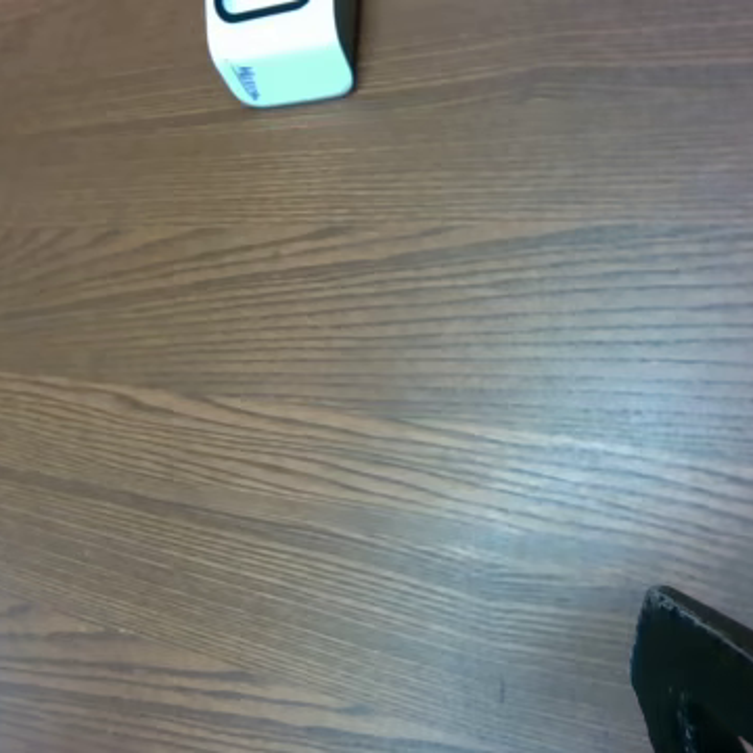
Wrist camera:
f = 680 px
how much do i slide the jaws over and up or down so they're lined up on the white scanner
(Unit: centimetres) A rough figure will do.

Left 2 cm; up 8 cm

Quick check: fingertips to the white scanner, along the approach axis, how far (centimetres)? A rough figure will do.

About 40 cm

